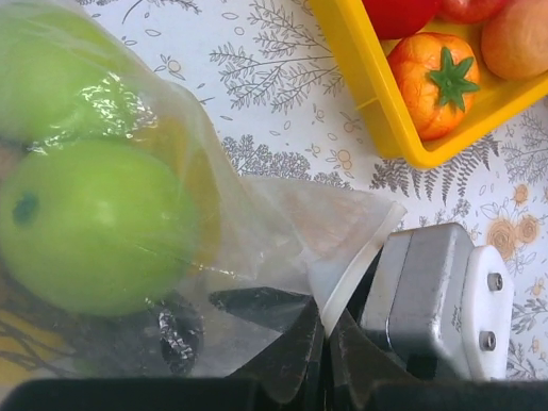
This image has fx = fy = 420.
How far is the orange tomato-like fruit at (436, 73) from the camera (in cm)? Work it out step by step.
Real size ≈ 7.0 cm
Endpoints: (421, 33), (457, 124)
Size in pixels = sqrt((457 - 421)^2 + (124 - 33)^2) = 98 px
Depth = focal length * real size / size in pixels = 420 * 7.0 / 98 = 30.0 cm
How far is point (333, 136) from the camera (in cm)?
33.4
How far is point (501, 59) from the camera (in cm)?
36.4
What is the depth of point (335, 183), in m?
0.34
